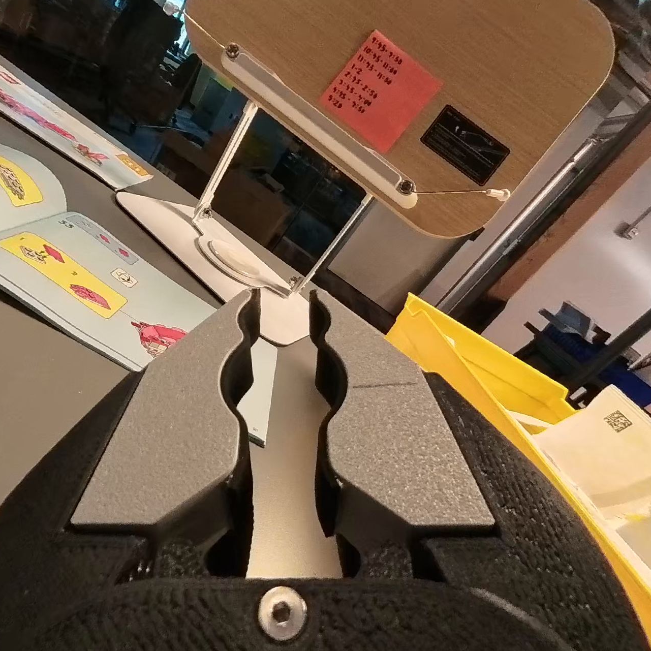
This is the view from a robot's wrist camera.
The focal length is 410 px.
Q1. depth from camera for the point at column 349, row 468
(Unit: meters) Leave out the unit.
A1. 0.073

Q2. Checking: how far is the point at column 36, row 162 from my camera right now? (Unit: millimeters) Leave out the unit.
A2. 274

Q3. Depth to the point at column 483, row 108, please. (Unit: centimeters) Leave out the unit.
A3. 37.9

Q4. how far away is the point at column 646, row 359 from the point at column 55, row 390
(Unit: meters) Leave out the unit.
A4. 2.265

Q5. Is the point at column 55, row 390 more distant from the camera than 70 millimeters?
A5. Yes

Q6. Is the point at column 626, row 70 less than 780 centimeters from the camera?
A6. Yes

